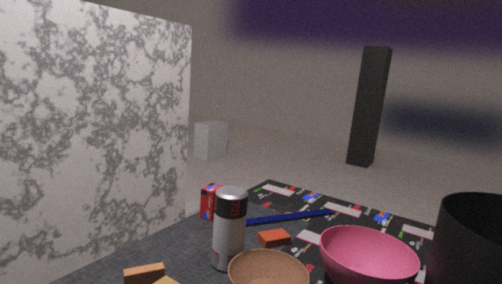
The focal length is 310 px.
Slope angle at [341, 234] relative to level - 78°
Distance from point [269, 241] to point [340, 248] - 128 mm
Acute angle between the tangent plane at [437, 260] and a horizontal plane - 89°
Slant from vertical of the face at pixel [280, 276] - 50°
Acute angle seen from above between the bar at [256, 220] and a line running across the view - 24°
